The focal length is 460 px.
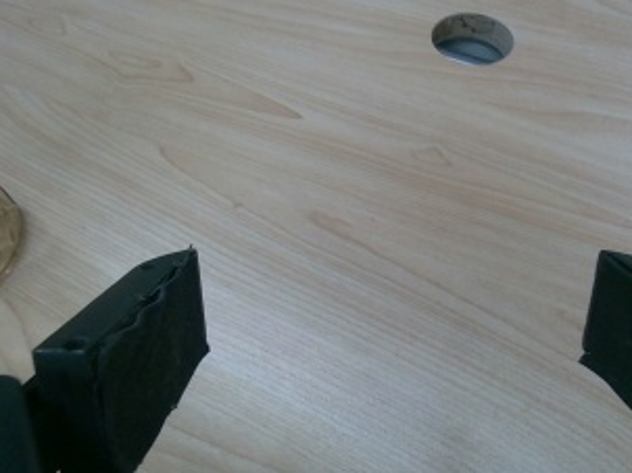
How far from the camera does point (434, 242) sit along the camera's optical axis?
0.202 meters

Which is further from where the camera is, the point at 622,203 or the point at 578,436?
the point at 622,203

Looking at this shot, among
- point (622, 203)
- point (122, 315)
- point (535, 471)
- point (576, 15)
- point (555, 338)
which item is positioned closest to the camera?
point (122, 315)

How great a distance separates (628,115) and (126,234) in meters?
0.265

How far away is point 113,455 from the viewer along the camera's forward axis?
66 mm

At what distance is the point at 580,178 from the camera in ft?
0.697

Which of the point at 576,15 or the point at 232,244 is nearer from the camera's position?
the point at 232,244

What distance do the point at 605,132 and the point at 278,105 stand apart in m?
0.176

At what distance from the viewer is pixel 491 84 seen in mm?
250

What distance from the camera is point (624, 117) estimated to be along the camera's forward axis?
9.05 inches

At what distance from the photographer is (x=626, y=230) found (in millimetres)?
196

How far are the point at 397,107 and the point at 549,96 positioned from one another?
0.085m

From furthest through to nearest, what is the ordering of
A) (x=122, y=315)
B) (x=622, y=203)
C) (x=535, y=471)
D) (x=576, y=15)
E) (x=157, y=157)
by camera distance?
(x=576, y=15)
(x=157, y=157)
(x=622, y=203)
(x=535, y=471)
(x=122, y=315)

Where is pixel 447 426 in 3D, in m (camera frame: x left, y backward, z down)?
(-0.049, -0.163, 0.070)

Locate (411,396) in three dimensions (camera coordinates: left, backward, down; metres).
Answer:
(-0.037, -0.169, 0.061)

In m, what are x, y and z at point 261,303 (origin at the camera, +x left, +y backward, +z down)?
(0.022, -0.195, 0.028)

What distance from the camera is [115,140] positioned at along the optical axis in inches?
9.85

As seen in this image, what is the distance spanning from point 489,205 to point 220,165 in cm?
13.5

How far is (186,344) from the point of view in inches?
3.46

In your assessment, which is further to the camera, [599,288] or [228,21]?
[228,21]

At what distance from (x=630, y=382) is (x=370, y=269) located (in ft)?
0.415

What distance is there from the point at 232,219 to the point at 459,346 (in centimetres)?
11.7

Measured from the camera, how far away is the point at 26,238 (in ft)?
0.731
